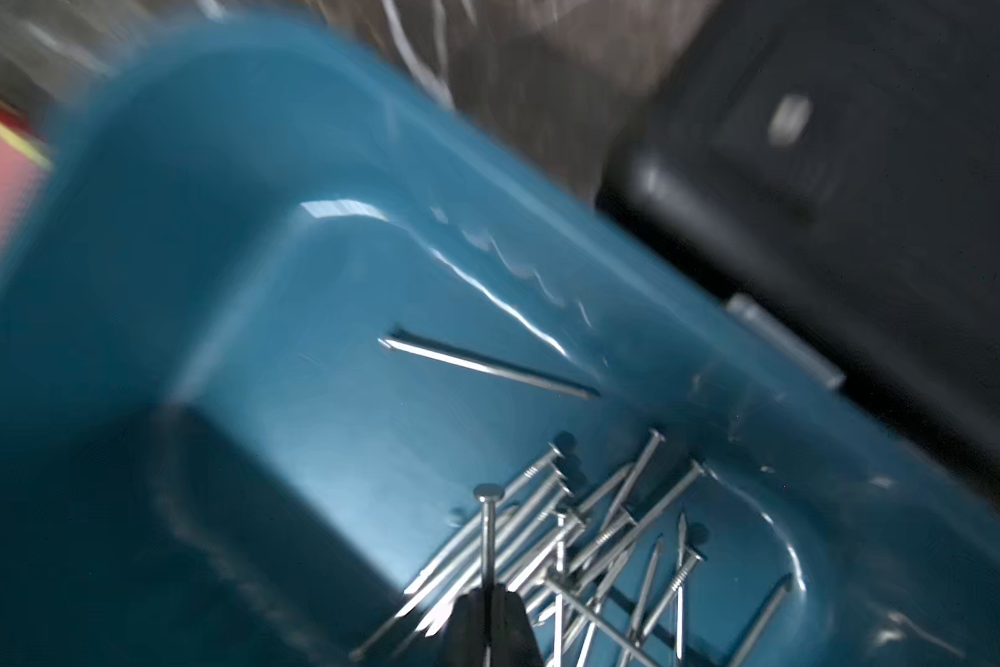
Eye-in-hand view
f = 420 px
Which direction, left or right, aligns the end effector with the heaped nails at pixel <588, 555>? -> right
How far does the hand have to reach forward to get level with the heaped nails at pixel <588, 555>? Measure in millimetres. Roughly is fine. -> about 36 mm
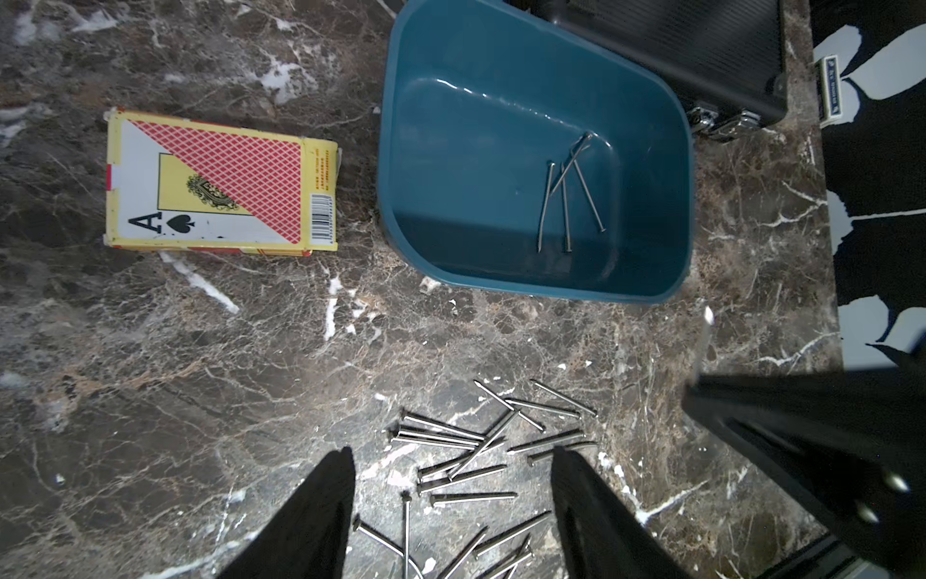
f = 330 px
Which direction, left or right, aligns the end effector with the card box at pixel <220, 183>? -> left
How far does the hand have to reach forward to get level with the card box? Measure in millimetres. Roughly is fine. -> about 121 mm
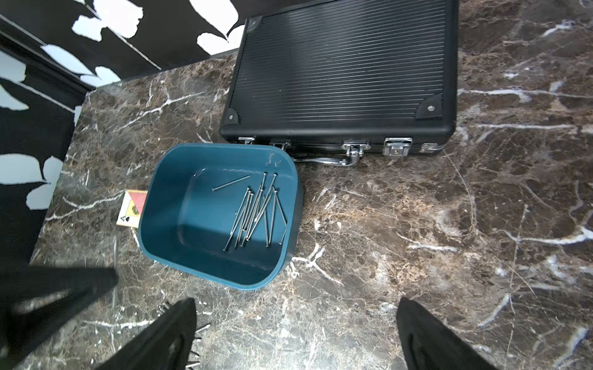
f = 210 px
Which direction, left or right, aligns the end effector with the black ribbed latched case at pixel <343, 73>? -> right
How far does the hand have to reach forward to get level with the black ribbed latched case at pixel <343, 73>? Measure in millimetres. Roughly is fine. -> about 232 mm
